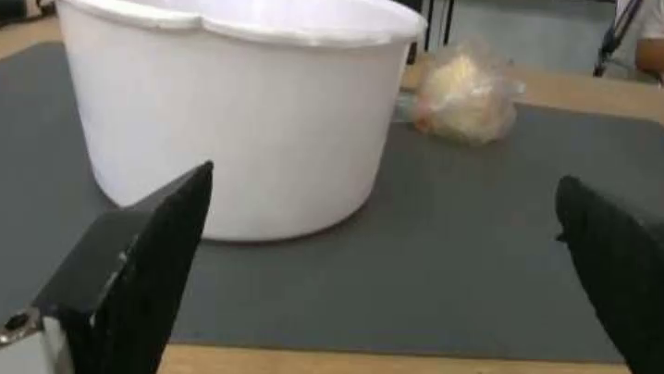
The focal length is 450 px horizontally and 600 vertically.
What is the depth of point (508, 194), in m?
0.346
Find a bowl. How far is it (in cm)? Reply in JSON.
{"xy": [229, 88], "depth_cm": 19.9}
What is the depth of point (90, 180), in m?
0.271
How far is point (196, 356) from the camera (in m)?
0.187
